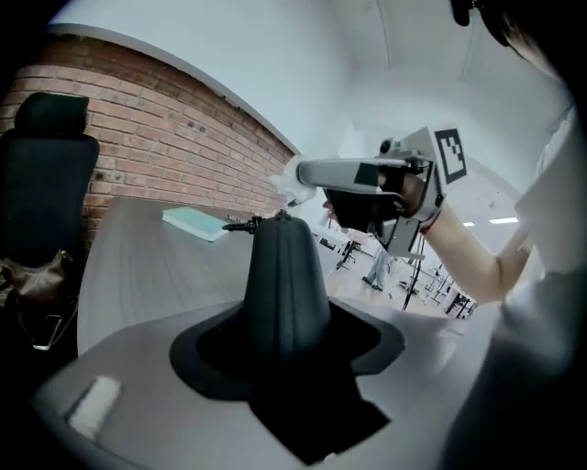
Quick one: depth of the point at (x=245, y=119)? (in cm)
75 cm
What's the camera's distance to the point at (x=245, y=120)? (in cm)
75 cm
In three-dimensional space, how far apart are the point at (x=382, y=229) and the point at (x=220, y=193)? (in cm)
98 cm
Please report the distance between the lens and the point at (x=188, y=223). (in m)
0.45 m
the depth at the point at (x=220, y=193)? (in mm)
877 mm
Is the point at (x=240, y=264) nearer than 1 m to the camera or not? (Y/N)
Y
